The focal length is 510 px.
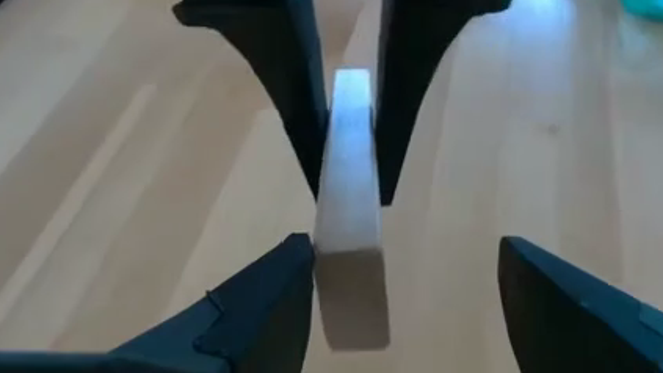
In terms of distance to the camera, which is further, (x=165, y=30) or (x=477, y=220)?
(x=165, y=30)

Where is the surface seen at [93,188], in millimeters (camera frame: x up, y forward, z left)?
(-1, 350, 160)

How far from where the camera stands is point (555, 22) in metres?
0.50

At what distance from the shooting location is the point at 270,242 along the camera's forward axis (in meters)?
0.34

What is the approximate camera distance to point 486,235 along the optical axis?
35.2 centimetres

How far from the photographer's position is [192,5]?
0.447 feet

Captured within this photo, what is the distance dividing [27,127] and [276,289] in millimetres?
367

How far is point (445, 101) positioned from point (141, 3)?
0.937ft

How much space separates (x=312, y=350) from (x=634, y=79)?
1.289 ft

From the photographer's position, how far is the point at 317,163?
170mm

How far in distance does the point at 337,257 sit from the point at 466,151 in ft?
0.99

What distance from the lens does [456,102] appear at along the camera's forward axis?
0.42 metres

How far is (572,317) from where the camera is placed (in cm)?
7.4

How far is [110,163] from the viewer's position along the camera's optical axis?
1.191 feet

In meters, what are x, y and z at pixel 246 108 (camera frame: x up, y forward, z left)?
(0.061, 0.401, 0.066)

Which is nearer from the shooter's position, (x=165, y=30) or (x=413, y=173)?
(x=413, y=173)

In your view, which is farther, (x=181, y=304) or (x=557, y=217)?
(x=557, y=217)

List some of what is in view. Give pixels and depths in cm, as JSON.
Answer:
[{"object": "pale wood block", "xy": [350, 204], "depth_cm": 12.8}]
